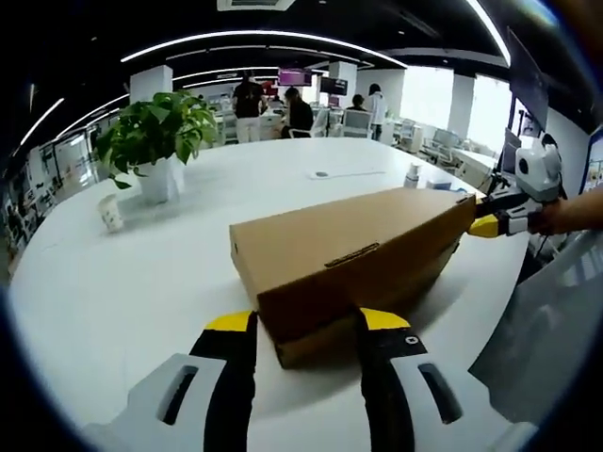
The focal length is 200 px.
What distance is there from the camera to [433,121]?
3980 mm

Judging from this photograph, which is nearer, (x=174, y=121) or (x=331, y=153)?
(x=174, y=121)

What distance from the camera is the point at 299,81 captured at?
2.801m

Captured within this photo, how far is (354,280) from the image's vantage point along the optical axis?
0.106 m

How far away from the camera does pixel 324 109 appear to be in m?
2.496

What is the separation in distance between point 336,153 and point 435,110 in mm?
5175

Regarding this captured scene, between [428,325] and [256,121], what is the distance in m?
2.957

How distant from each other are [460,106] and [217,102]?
6.795 m

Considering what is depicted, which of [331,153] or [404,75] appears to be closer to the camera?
[331,153]

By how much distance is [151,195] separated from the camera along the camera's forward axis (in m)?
0.418

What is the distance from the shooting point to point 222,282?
26.1 centimetres

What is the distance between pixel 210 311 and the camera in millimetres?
220

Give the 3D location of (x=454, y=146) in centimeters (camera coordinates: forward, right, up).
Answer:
(326.1, 323.1, 171.2)

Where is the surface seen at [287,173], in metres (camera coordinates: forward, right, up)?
(0.605, -0.063, 0.157)

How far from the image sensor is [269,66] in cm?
508.4

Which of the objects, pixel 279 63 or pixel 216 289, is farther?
pixel 279 63

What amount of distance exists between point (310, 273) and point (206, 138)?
55.9 centimetres

